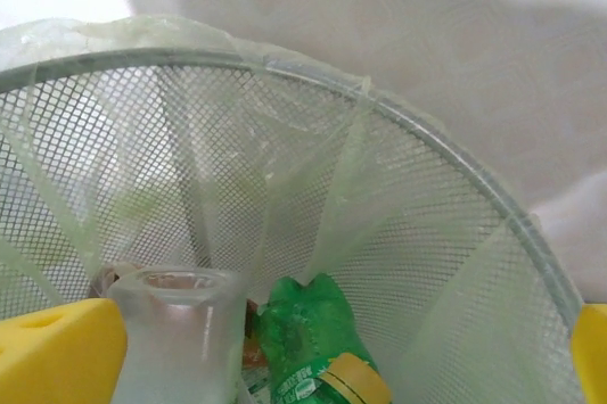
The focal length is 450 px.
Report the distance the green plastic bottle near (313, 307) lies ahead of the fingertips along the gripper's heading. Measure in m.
Along where the gripper points, the separation between its tips and the green plastic bottle near (313, 307) is 0.129 m.
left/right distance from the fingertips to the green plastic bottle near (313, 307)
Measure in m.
Lining my fingers up with the green plastic bottle near (313, 307) takes a sideways move of 0.021 m left.
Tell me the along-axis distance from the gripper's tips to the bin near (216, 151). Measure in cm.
Moving straight along its axis, the tool tip reaches the level of the bin near (216, 151) after 14.3 cm.
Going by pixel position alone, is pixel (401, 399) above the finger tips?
No.
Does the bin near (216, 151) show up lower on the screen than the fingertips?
No.
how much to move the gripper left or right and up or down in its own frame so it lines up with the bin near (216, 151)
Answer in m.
To line the gripper up with the bin near (216, 151) in its own frame, it should move 0.070 m left and 0.027 m down.
